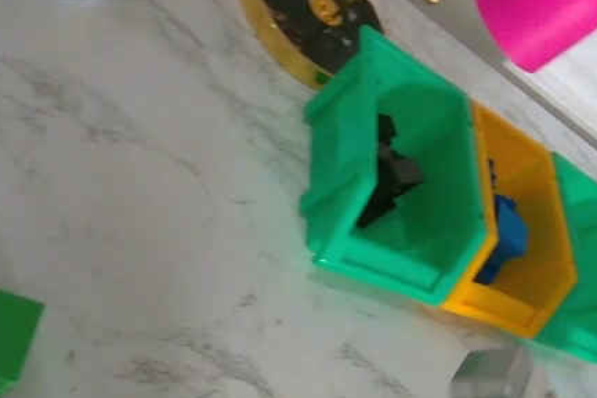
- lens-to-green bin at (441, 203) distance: 0.44m
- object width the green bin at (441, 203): 0.17m
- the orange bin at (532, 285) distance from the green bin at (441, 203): 0.13m
